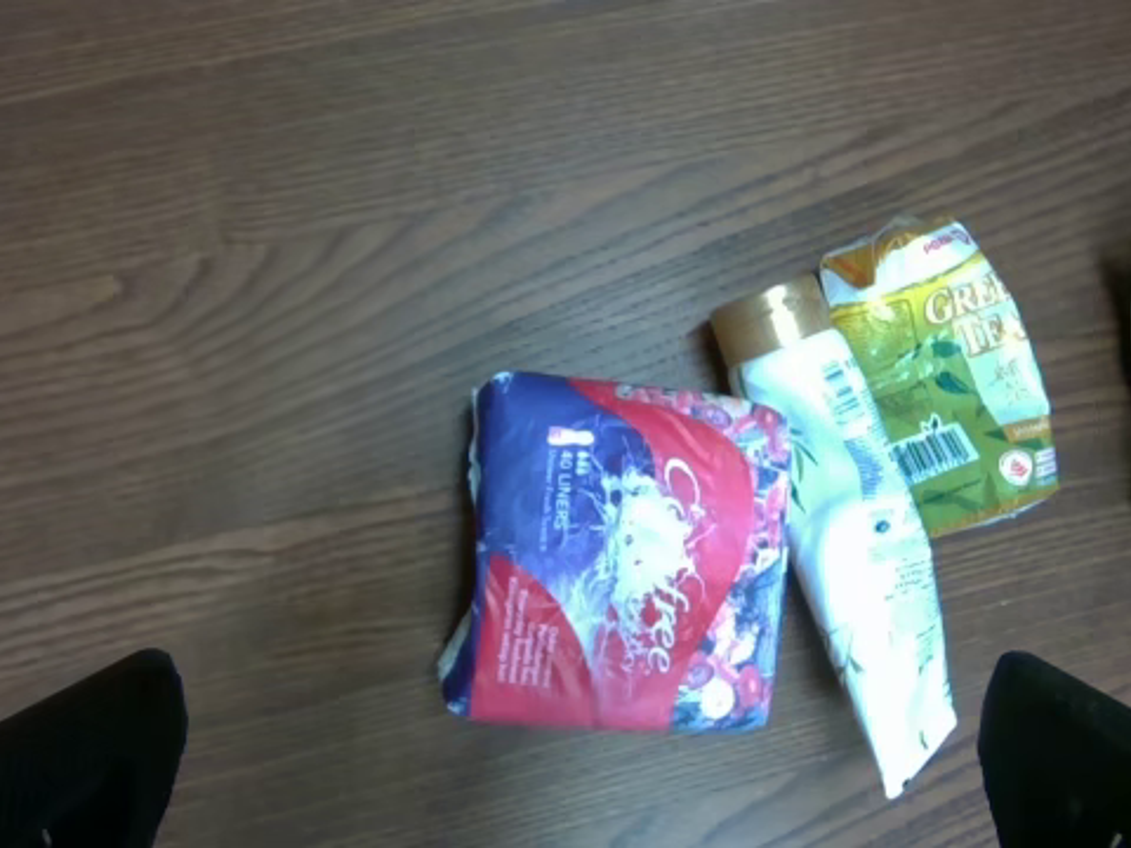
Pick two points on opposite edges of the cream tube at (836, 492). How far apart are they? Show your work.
Real size ≈ 20.1 cm
Edges: (758, 295), (937, 746)
Apparent size = √((937 - 758)² + (746 - 295)²) = 485 px
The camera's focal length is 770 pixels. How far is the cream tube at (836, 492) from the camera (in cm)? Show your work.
Depth = focal length × real size / apparent size = 770 × 20.1 / 485 = 31.9 cm
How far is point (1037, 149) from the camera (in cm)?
38.4
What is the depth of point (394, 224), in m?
0.351
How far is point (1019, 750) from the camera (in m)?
0.082
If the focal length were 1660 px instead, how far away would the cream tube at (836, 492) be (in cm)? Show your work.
Depth = focal length × real size / apparent size = 1660 × 20.1 / 485 = 68.8 cm
